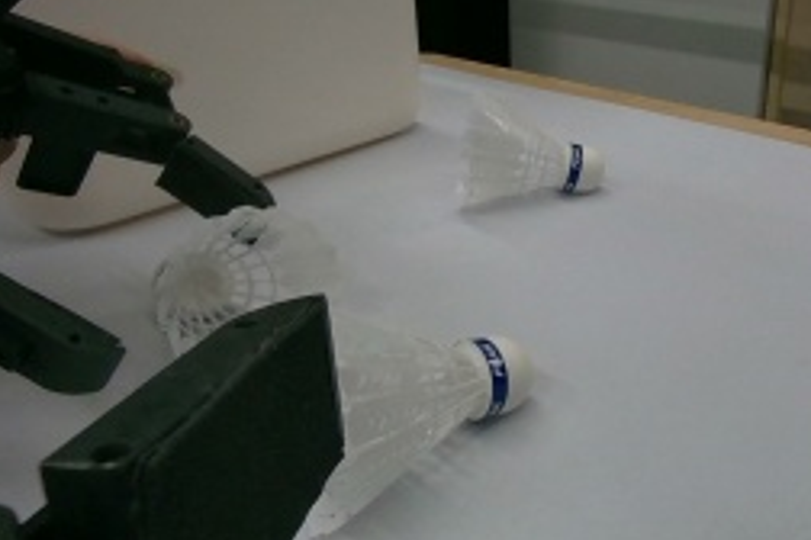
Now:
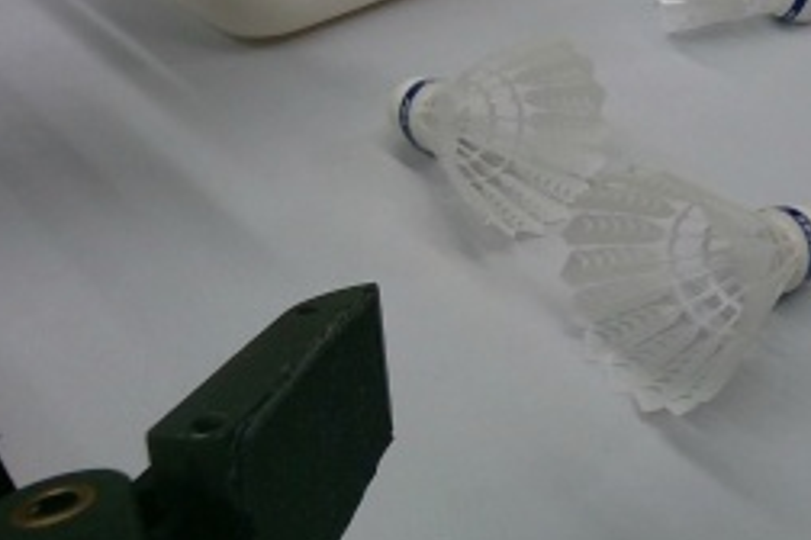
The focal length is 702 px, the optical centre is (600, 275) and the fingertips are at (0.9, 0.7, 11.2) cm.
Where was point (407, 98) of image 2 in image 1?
[157, 274]
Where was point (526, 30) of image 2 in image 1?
[328, 213]
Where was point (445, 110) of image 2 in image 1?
[181, 278]
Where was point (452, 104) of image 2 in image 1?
[191, 273]
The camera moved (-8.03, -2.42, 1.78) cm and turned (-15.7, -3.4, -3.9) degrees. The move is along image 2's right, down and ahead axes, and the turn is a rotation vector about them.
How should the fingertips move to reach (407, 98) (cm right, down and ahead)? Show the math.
Match in image 1: (157, 274)
Lens distortion: small
Without the rotation = (157, 274) rotated by (15.7, 3.4, 3.9) degrees = (203, 51)
Shift in x = 203 - 407 = -204 px
Pixels from centre = 203 - 600 = -397 px
Depth = (focal length * move right - pixels from centre * move ahead) / shift = (702 * (-8.03) - (-397) * 1.78) / (-204) = (-5637.06 - (-706.66)) / (-204) = -4930.4 / (-204) = 24.2 cm
Right of the camera = (x - centre x) * depth / focal length = (407 - 600) * 24.2 / 702 = -6.7 cm
Down from the camera = (y - centre y) * depth / focal length = (98 - 275) * 24.2 / 702 = -6.1 cm
Offset = (right, down, depth) - fingertips = (-6.7, -6.1, 24.2) - (0.9, 0.7, 11.2) = (-7.6, -6.8, 13.0) cm
If I closed now, would that point be between the fingertips? no
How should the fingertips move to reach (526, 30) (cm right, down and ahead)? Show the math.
Match in image 1: (328, 213)
Lens distortion: small
Without the rotation = (328, 213) rotated by (15.7, 3.4, 3.9) degrees = (370, -6)
Shift in x = 370 - 526 = -156 px
Pixels from centre = 370 - 600 = -230 px
Depth = (focal length * move right - pixels from centre * move ahead) / shift = (702 * (-8.03) - (-230) * 1.78) / (-156) = (-5637.06 - (-409.4)) / (-156) = -5227.66 / (-156) = 33.5 cm
Right of the camera = (x - centre x) * depth / focal length = (526 - 600) * 33.5 / 702 = -3.5 cm
Down from the camera = (y - centre y) * depth / focal length = (30 - 275) * 33.5 / 702 = -11.7 cm
Offset = (right, down, depth) - fingertips = (-3.5, -11.7, 33.5) - (0.9, 0.7, 11.2) = (-4.4, -12.4, 22.3) cm
If I closed now, would that point be between the fingertips? no
